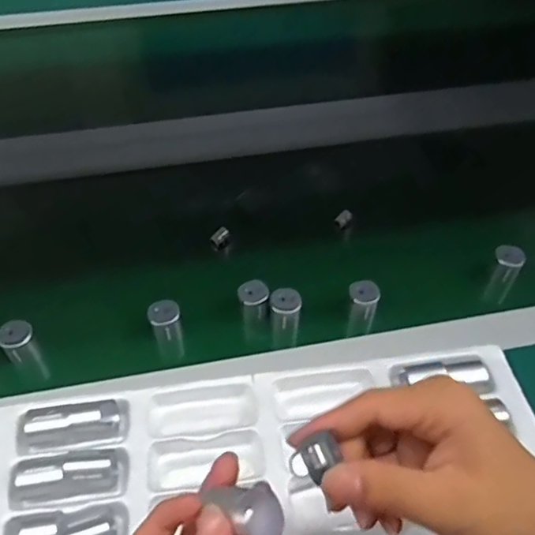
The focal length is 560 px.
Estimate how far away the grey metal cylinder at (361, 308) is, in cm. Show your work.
Opposite edges: (365, 279), (362, 334)
Actual span ~ 5.7 cm
Span in the image = sqrt((365 - 362)**2 + (334 - 279)**2) = 55 px
Depth = focal length * actual span / span in the image = 560 * 5.7 / 55 = 58.0 cm
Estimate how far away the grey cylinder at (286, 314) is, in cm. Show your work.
Opposite edges: (284, 287), (288, 347)
Actual span ~ 6.1 cm
Span in the image = sqrt((288 - 284)**2 + (347 - 287)**2) = 60 px
Depth = focal length * actual span / span in the image = 560 * 6.1 / 60 = 56.9 cm
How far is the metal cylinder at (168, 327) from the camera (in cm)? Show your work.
Opposite edges: (161, 299), (174, 362)
Actual span ~ 6.3 cm
Span in the image = sqrt((174 - 161)**2 + (362 - 299)**2) = 64 px
Depth = focal length * actual span / span in the image = 560 * 6.3 / 64 = 55.1 cm
